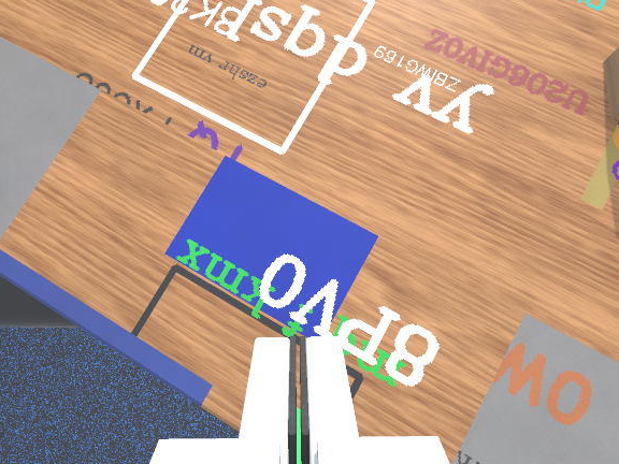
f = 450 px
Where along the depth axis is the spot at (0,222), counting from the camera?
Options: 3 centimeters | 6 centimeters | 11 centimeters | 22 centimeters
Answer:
22 centimeters
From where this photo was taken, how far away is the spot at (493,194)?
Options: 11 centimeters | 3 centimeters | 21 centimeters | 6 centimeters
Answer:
21 centimeters
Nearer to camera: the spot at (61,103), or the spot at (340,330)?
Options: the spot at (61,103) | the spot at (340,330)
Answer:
the spot at (340,330)
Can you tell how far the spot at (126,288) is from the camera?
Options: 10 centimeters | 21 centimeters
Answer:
21 centimeters
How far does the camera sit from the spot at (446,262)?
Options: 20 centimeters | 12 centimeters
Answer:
20 centimeters
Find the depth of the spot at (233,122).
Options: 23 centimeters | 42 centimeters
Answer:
23 centimeters
